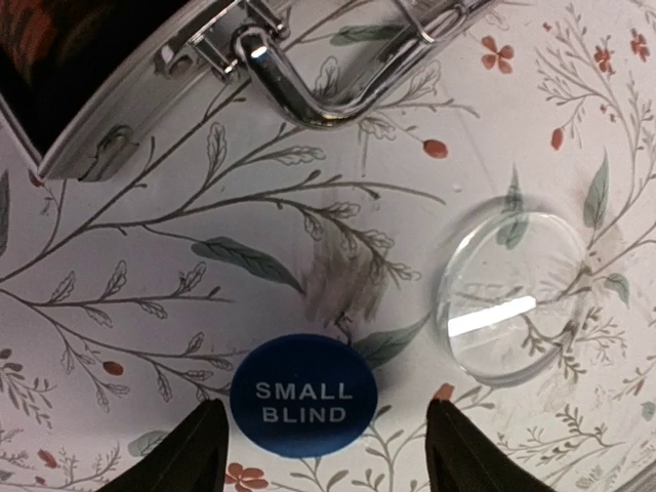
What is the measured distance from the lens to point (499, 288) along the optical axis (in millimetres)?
103

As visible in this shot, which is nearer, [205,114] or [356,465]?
[205,114]

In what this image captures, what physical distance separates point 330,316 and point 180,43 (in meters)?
0.08

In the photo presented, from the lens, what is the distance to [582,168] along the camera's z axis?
4.10 inches

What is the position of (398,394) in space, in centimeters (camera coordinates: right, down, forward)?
(2.5, 5.2, 11.1)

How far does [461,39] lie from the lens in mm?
94

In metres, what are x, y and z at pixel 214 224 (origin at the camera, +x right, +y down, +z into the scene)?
(-0.032, -0.005, 0.098)

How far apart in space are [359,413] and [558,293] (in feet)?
0.27

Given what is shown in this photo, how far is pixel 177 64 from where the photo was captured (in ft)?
0.21

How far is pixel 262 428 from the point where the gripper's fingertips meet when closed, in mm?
25

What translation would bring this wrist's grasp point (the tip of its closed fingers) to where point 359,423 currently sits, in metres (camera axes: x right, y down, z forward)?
(0.011, 0.009, 0.011)

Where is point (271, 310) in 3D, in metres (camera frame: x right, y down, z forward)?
(-0.016, 0.020, 0.103)

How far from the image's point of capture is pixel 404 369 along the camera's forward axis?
4.30 inches

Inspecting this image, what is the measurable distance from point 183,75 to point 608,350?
19.0 centimetres

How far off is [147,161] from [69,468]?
0.14 metres

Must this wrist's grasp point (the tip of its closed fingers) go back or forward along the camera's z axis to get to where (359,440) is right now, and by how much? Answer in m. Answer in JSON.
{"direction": "forward", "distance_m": 0.019}

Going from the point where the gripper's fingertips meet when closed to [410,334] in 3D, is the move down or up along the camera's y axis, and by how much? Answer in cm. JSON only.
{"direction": "up", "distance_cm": 2.2}

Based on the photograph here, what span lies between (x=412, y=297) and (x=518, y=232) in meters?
0.04

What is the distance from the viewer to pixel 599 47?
0.320ft

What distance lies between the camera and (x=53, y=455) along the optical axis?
0.347 feet

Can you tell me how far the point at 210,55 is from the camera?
6.4 cm

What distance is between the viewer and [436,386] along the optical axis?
0.365ft

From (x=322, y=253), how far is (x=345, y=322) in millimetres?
23
